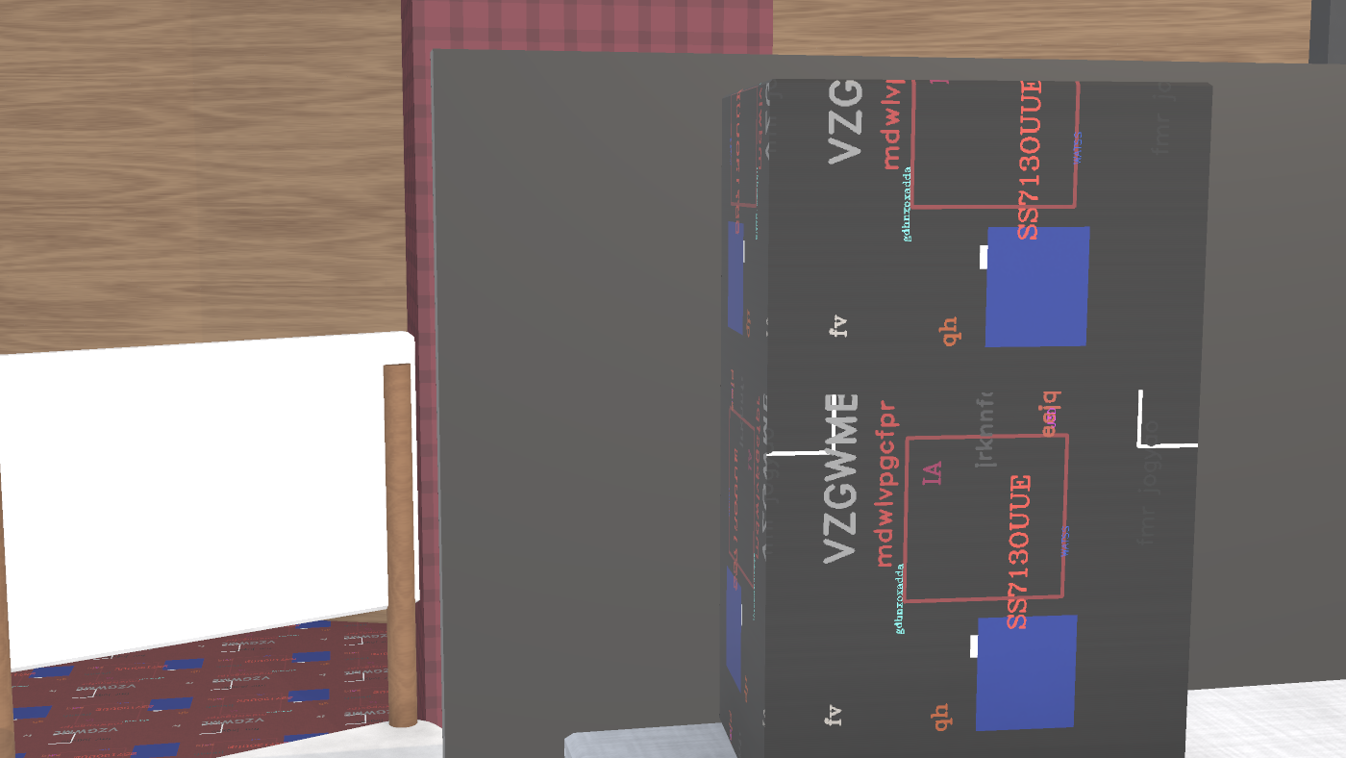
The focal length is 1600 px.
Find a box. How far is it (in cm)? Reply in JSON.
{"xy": [959, 416], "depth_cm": 32.9}
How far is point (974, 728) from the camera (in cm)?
33.8
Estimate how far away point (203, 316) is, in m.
3.601
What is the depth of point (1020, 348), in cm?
32.9
